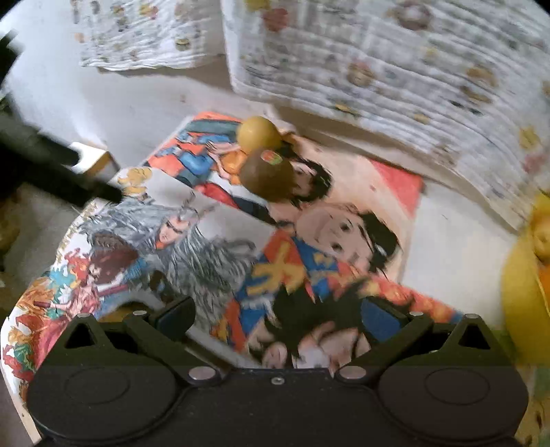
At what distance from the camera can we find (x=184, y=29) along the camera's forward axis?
0.242 m

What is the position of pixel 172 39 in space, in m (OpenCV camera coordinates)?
(-0.153, -0.288, 0.267)

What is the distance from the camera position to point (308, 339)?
0.713 ft

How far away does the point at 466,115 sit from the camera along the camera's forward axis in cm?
18.5

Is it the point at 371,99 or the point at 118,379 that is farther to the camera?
the point at 371,99

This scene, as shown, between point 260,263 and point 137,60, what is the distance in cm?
44.9

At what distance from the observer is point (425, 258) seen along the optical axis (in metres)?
0.261

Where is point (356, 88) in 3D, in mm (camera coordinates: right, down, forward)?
(84, -158, 233)

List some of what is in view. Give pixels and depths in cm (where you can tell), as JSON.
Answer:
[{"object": "sticker", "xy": [271, 157], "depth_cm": 27.5}, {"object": "white patterned cloth", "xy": [395, 69], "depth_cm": 19.4}, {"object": "round yellow fruit", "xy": [260, 132], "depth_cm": 30.7}, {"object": "yellow container", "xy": [526, 292]}]

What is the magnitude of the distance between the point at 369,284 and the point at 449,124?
19.0cm

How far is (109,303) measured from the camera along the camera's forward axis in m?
0.229

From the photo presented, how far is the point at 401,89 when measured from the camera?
208 mm

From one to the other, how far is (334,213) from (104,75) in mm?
654

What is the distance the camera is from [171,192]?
0.308m

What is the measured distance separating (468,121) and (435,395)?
0.871 ft

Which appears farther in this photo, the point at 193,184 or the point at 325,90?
the point at 193,184

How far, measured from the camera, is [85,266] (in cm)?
24.7

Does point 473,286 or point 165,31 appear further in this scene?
point 165,31
